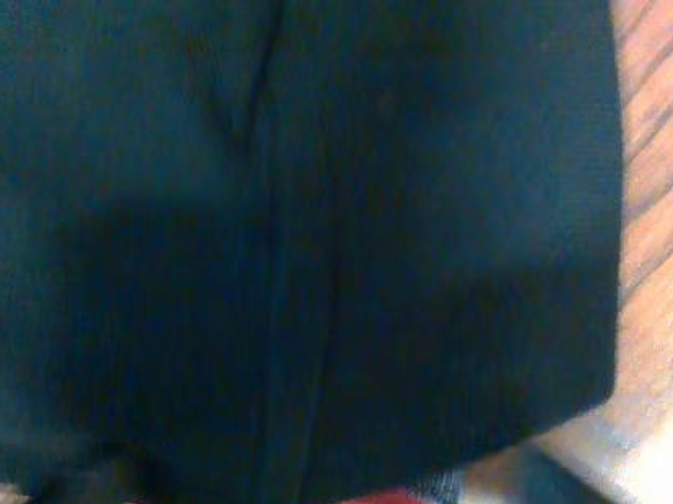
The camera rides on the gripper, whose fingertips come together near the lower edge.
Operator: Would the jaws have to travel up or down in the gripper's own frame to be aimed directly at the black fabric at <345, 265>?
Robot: up
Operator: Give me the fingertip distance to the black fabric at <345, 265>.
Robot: about 4.1 cm
